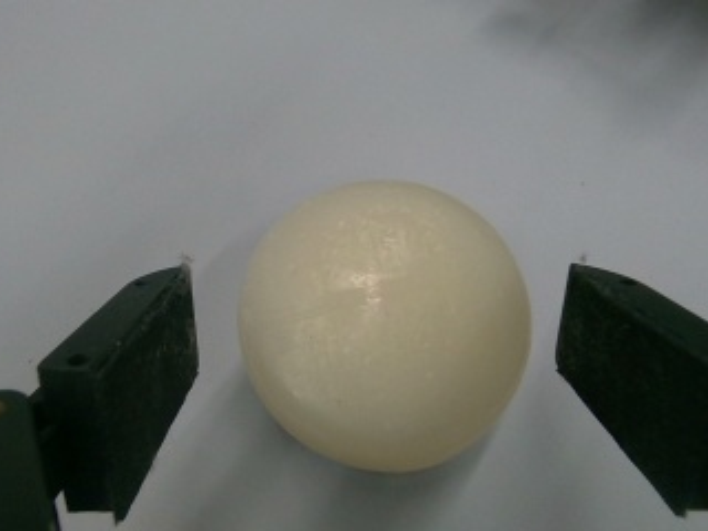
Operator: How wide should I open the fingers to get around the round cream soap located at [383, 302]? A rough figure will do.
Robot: 0.06 m
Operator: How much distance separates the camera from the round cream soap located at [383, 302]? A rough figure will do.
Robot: 0.10 m
